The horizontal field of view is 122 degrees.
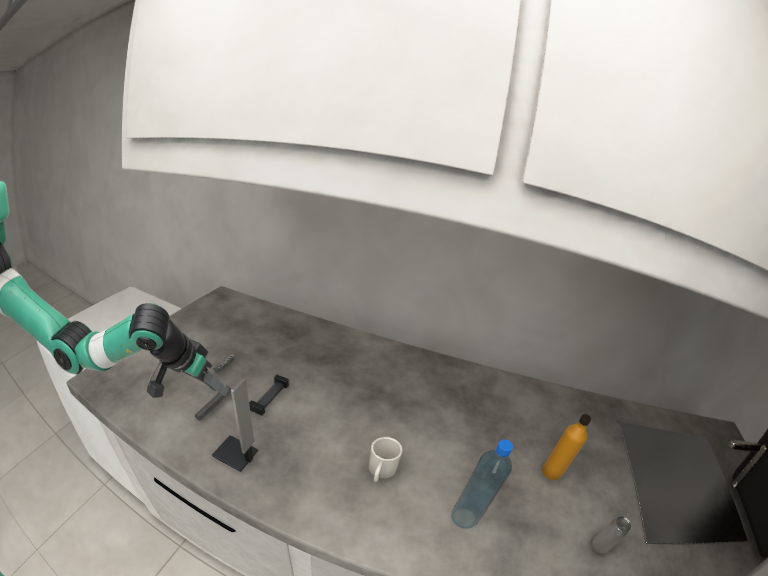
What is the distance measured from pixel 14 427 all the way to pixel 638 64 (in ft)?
10.869

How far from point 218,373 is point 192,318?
0.408 meters

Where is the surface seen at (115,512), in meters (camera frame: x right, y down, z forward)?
(-1.386, 1.159, 1.235)

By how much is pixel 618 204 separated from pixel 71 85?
383.0 centimetres

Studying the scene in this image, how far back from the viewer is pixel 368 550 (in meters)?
0.671

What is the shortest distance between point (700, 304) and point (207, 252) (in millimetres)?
2694

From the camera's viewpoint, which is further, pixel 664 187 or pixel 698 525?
pixel 698 525

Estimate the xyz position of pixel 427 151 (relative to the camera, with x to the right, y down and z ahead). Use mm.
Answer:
(73, -230, 575)

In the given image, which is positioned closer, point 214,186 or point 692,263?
point 692,263

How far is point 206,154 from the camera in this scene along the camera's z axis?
736mm

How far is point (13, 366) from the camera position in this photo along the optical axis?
179.1 cm

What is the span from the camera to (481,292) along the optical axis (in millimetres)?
1576

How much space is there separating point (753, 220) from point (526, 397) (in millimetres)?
1011

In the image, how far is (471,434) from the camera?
3.467 feet

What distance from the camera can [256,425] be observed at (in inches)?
38.20

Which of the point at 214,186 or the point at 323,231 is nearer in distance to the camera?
the point at 323,231

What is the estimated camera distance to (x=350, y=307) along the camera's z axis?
1824mm

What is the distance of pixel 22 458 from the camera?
1.217 meters

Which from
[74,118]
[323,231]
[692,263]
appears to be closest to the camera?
[692,263]

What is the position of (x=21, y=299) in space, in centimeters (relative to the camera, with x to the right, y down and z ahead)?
(-72.1, 2.3, 45.6)

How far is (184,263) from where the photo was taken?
6.952 ft

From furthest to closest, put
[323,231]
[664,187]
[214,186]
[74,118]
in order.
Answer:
[74,118], [214,186], [323,231], [664,187]

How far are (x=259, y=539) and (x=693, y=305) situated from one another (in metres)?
1.978
